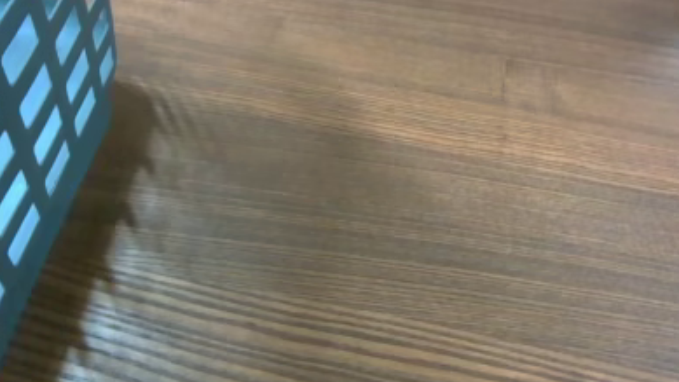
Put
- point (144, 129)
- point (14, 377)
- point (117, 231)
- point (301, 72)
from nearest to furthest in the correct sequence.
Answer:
point (14, 377) → point (117, 231) → point (144, 129) → point (301, 72)

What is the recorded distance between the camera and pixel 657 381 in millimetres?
277

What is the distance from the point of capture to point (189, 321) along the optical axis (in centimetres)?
27.2

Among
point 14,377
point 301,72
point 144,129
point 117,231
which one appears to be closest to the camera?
point 14,377

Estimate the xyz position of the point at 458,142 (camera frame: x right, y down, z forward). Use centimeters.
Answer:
(7.5, -3.0, 36.2)

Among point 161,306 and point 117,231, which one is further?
point 117,231

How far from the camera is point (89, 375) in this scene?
25.2 centimetres

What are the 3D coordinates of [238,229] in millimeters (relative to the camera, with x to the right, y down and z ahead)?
(-55, 21, 307)

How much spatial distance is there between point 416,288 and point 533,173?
0.382 feet

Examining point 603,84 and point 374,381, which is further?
point 603,84

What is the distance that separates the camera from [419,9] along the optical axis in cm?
44.2

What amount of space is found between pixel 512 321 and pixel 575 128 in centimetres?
15.8

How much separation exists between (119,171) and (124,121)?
39 mm

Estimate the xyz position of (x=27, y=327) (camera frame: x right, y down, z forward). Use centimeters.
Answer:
(-14.8, 6.4, 26.2)

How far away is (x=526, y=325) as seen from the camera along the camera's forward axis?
0.949ft

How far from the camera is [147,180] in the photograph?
0.321 meters

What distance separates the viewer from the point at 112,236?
0.296 m

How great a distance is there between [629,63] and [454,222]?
0.216 m

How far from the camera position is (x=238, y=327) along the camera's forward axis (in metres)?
0.273

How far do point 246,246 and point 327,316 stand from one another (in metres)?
0.058

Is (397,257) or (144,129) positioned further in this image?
(144,129)

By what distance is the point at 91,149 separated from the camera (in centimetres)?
30.5

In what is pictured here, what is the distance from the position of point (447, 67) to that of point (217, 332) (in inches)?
9.69
